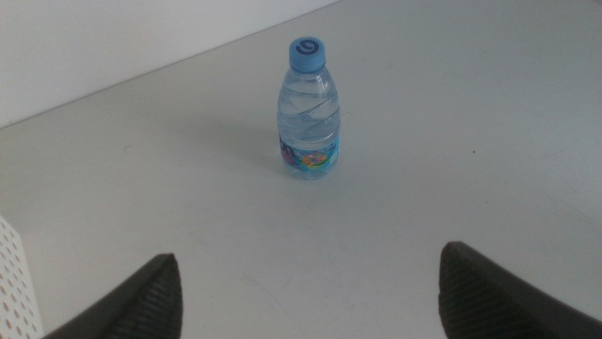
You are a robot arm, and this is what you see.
Question: Would denying that the bottle at (309, 112) is to the left of the dustbin be a mistake?
a. no b. yes
Answer: a

Question: After turning the printed photo 360 degrees, which side of the dustbin is the bottle at (309, 112) on, left or right?
a. right b. left
Answer: a

Question: Cutting away the image from the bottom up, is the bottle at (309, 112) gone before the dustbin?
a. no b. yes
Answer: a

Question: If you crop this photo a little at a time from the top edge, which of the dustbin or the bottle at (309, 112) gets cut off first?
a. the dustbin b. the bottle
Answer: b

